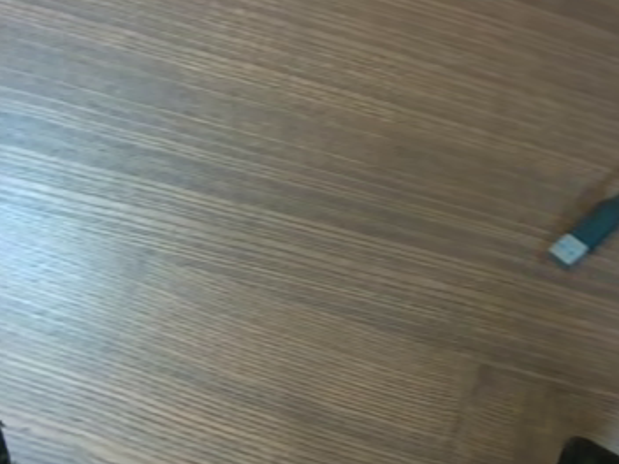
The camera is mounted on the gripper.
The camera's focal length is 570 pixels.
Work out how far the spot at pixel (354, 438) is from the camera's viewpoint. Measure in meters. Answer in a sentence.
The depth of the spot at pixel (354, 438) is 0.260 metres.
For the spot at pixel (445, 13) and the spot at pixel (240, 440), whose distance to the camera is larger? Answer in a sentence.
Out of the spot at pixel (445, 13) and the spot at pixel (240, 440), the one further from the camera is the spot at pixel (445, 13).
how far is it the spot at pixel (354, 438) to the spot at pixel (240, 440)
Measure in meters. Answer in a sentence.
As the crow flies, the spot at pixel (354, 438) to the spot at pixel (240, 440) is 0.053 metres.
